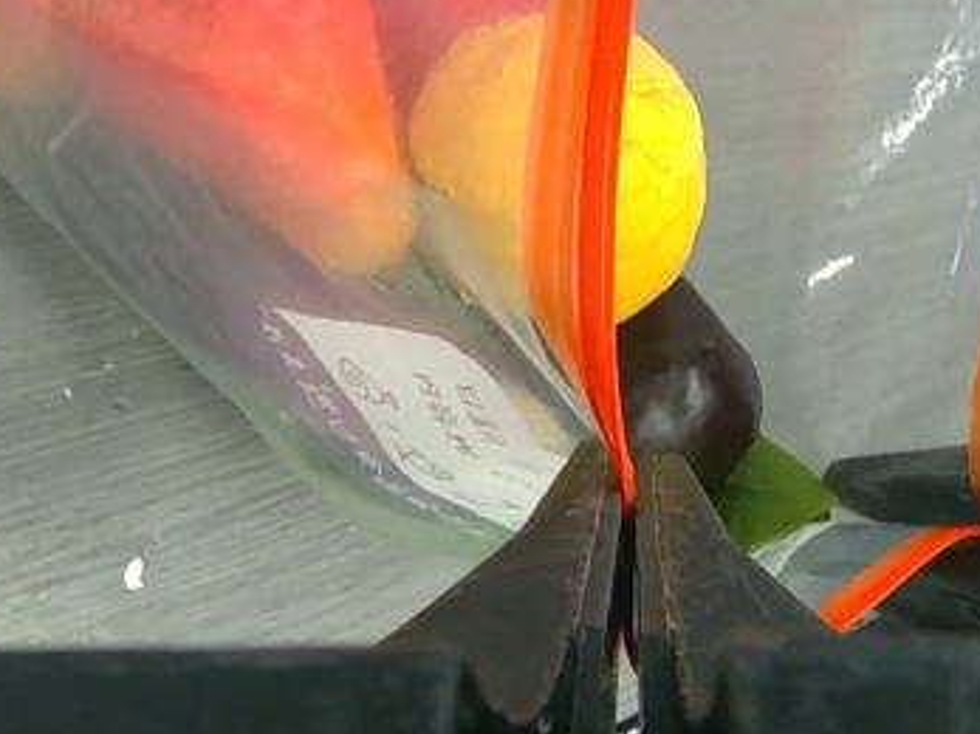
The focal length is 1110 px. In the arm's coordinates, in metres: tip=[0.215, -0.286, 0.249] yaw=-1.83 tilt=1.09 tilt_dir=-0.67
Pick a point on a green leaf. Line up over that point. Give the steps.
Green leaf: pixel (772, 495)
Spot straight below the gripper: (162, 435)
Offset right in the picture ≈ 0.078 m
Offset up in the picture ≈ -0.009 m
Picture right, in the arm's axes = (cos(yaw), sin(yaw)) = (cos(-1.83), sin(-1.83)) = (-0.256, -0.967)
Picture up, in the arm's axes = (-sin(yaw), cos(yaw)) = (0.967, -0.256)
Move = offset right × picture right + offset up × picture up = 0.078 × (-0.256, -0.967) + (-0.009) × (0.967, -0.256) = (-0.029, -0.073) m
New position = tip + move = (0.215, -0.286) + (-0.029, -0.073) = (0.186, -0.359) m
Length of the move = √((-0.029)² + (-0.073)²) = 0.079 m
Lined up before moving (within 0.02 m)? 0.079 ≥ 0.02, so no
